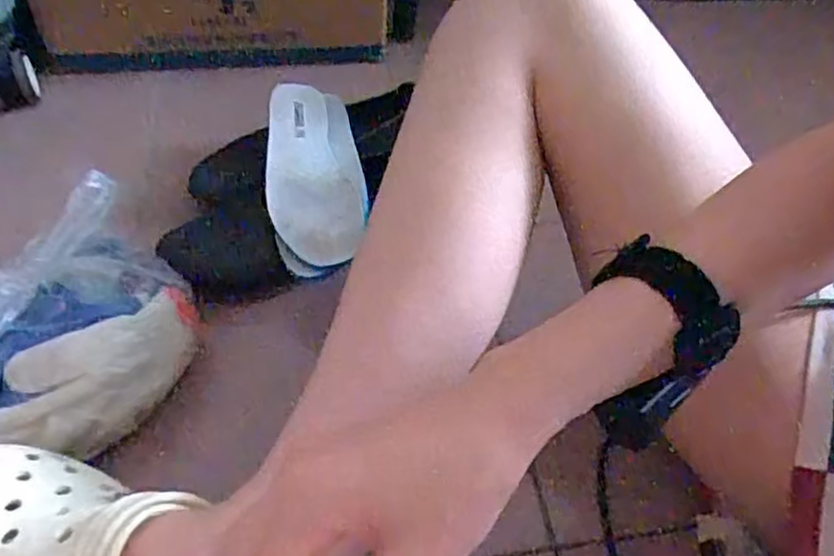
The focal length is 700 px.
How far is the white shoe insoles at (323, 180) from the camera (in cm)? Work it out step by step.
Endpoints: (294, 83), (326, 273)
True size ≈ 17.6 cm
Size in pixels = √((326 - 294)² + (273 - 83)²) = 193 px
Distance = focal length × true size / size in pixels = 700 × 17.6 / 193 = 63.8 cm
